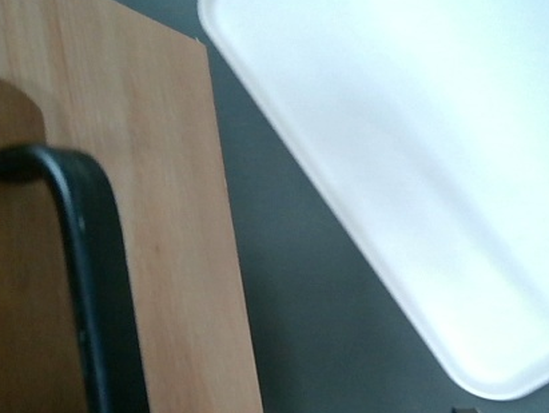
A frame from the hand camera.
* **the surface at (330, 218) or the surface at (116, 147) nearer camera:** The surface at (116, 147)
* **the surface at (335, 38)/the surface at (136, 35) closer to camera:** The surface at (136, 35)
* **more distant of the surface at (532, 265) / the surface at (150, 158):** The surface at (532, 265)
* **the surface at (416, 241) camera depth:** 34.8 centimetres
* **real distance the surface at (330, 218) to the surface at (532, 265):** 14.4 centimetres
